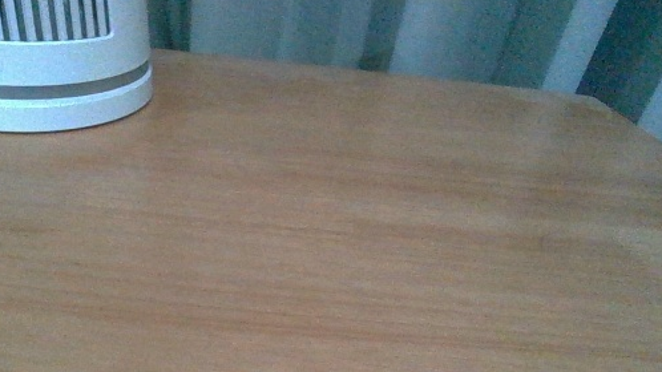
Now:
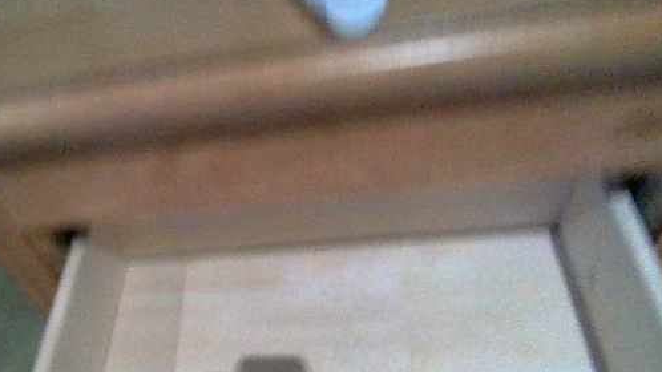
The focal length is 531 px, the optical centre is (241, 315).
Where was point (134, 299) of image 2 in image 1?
out of view
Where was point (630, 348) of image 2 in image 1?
out of view
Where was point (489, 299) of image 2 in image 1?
out of view
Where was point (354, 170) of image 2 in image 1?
out of view
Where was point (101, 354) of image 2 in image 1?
out of view
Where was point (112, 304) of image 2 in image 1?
out of view
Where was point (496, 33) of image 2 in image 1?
out of view
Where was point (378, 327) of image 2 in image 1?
out of view
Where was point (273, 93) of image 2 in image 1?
out of view
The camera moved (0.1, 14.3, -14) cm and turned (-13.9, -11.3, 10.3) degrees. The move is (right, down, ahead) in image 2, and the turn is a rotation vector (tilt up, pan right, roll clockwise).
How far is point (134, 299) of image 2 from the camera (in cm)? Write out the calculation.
Same point in image 1: out of view, so can't triangulate
Depth by eye ≈ 43.6 cm
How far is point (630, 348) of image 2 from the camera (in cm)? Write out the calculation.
Same point in image 1: out of view, so can't triangulate
Depth by eye ≈ 29.4 cm
